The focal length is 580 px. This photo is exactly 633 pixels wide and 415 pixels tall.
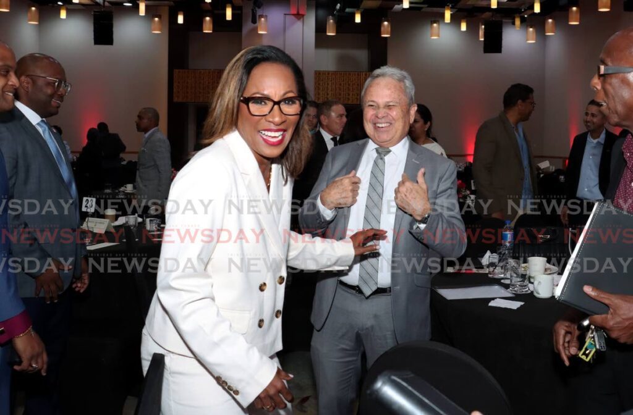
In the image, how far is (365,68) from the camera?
613 inches

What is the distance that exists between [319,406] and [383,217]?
900mm

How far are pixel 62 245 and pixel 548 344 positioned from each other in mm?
2294

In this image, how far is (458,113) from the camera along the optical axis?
15180mm

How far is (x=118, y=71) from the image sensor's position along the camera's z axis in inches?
597

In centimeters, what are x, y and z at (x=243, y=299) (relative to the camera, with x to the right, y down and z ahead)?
(-19, 24, 148)

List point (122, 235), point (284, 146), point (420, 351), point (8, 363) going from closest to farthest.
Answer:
point (420, 351), point (284, 146), point (8, 363), point (122, 235)

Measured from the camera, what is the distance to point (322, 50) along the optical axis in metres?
15.6

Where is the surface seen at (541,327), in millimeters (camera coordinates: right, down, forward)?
(955, 511, 2445)

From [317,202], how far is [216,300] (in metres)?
1.13

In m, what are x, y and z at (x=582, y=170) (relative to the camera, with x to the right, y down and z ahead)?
(2.41, -0.33, 5.23)

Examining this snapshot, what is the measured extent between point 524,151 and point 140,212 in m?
3.97

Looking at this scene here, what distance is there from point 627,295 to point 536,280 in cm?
119

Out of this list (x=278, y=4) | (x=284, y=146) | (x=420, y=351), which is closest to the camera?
(x=420, y=351)

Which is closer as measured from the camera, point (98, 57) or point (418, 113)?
point (418, 113)

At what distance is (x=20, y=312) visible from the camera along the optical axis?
201 cm

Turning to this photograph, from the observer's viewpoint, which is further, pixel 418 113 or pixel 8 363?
pixel 418 113

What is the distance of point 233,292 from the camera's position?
146 centimetres

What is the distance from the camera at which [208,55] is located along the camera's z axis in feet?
51.5

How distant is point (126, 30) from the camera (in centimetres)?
1499

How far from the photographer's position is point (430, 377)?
3.74 ft

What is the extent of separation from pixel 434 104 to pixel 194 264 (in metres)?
14.5

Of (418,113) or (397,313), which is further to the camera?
(418,113)
